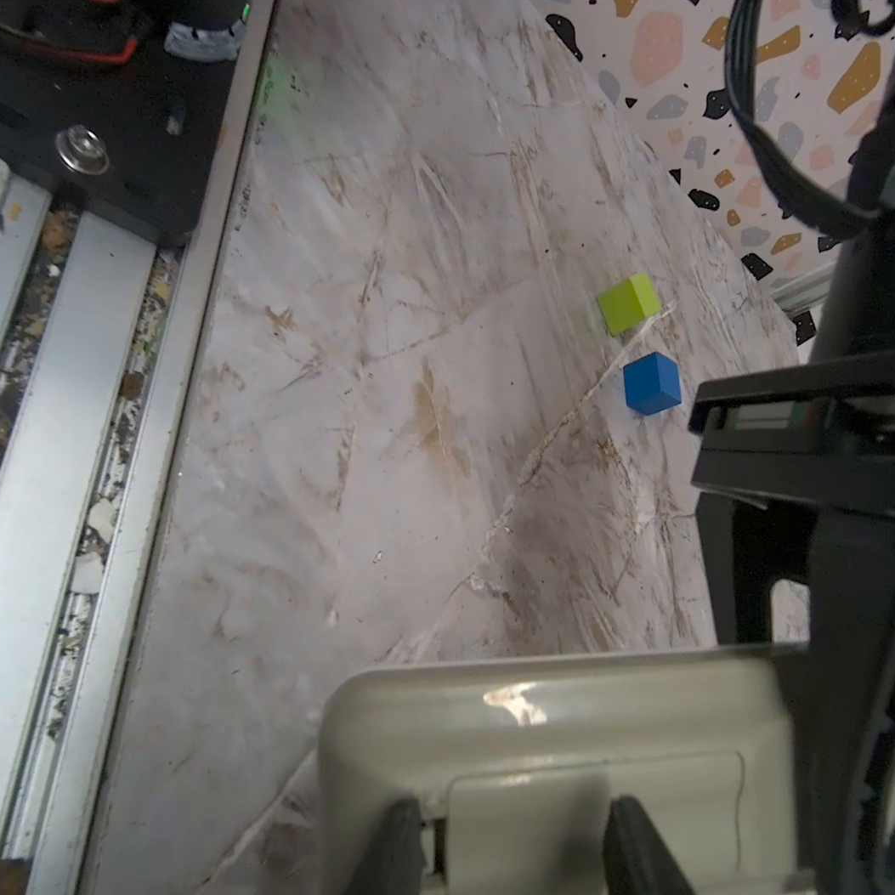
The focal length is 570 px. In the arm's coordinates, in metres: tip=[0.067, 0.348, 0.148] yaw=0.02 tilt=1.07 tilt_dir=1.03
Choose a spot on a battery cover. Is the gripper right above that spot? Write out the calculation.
Battery cover: at (535, 819)
Going straight down, the gripper lands at: (499, 827)
Error right in the picture ~ 0.006 m
Error up in the picture ~ 0.001 m
Picture right, in the arm's axes = (cos(yaw), sin(yaw)) = (cos(0.02), sin(0.02)) = (1.000, 0.020)
Picture up, in the arm's axes = (-sin(yaw), cos(yaw)) = (-0.020, 1.000)
Move = error right * picture right + error up * picture up = 0.006 * (1.000, 0.020) + 0.001 * (-0.020, 1.000) = (0.006, 0.001) m
New position = tip + move = (0.067, 0.348) + (0.006, 0.001) = (0.073, 0.349) m
Distance to move = sqrt(0.006**2 + 0.001**2) = 0.006 m
Lined up (within 0.02 m)? 0.006 < 0.02, so yes
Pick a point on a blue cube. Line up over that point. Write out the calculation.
Blue cube: at (650, 382)
Going straight down, the gripper lands at: (499, 827)
Error right in the picture ~ 0.245 m
Error up in the picture ~ 0.235 m
Picture right, in the arm's axes = (cos(yaw), sin(yaw)) = (cos(0.02), sin(0.02)) = (1.000, 0.020)
Picture up, in the arm's axes = (-sin(yaw), cos(yaw)) = (-0.020, 1.000)
Move = error right * picture right + error up * picture up = 0.245 * (1.000, 0.020) + 0.235 * (-0.020, 1.000) = (0.240, 0.240) m
New position = tip + move = (0.067, 0.348) + (0.240, 0.240) = (0.307, 0.588) m
Distance to move = sqrt(0.240**2 + 0.240**2) = 0.339 m
Already lined up (within 0.02 m)? 0.339 >= 0.02, so no
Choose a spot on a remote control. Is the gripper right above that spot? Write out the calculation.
Remote control: at (554, 705)
Going straight down, the gripper lands at: (499, 827)
Error right in the picture ~ 0.007 m
Error up in the picture ~ 0.018 m
Picture right, in the arm's axes = (cos(yaw), sin(yaw)) = (cos(0.02), sin(0.02)) = (1.000, 0.020)
Picture up, in the arm's axes = (-sin(yaw), cos(yaw)) = (-0.020, 1.000)
Move = error right * picture right + error up * picture up = 0.007 * (1.000, 0.020) + 0.018 * (-0.020, 1.000) = (0.007, 0.018) m
New position = tip + move = (0.067, 0.348) + (0.007, 0.018) = (0.074, 0.366) m
Distance to move = sqrt(0.007**2 + 0.018**2) = 0.019 m
Lined up (within 0.02 m)? 0.019 < 0.02, so yes
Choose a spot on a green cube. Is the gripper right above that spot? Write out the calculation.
Green cube: at (629, 303)
Going straight down, the gripper lands at: (499, 827)
Error right in the picture ~ 0.221 m
Error up in the picture ~ 0.286 m
Picture right, in the arm's axes = (cos(yaw), sin(yaw)) = (cos(0.02), sin(0.02)) = (1.000, 0.020)
Picture up, in the arm's axes = (-sin(yaw), cos(yaw)) = (-0.020, 1.000)
Move = error right * picture right + error up * picture up = 0.221 * (1.000, 0.020) + 0.286 * (-0.020, 1.000) = (0.215, 0.290) m
New position = tip + move = (0.067, 0.348) + (0.215, 0.290) = (0.282, 0.638) m
Distance to move = sqrt(0.215**2 + 0.290**2) = 0.361 m
Lined up (within 0.02 m)? 0.361 >= 0.02, so no
